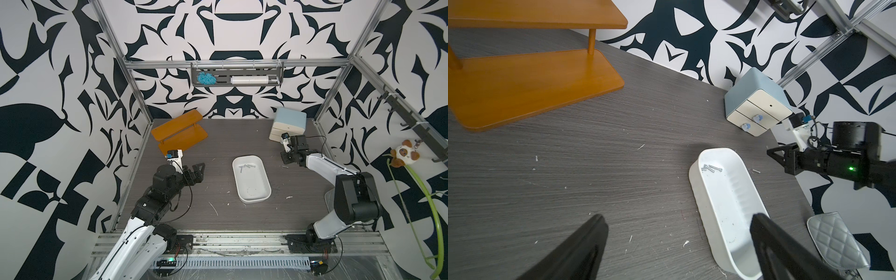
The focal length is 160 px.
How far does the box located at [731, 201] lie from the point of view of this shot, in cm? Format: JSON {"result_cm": 42.4}
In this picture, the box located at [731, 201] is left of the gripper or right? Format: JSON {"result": "right"}
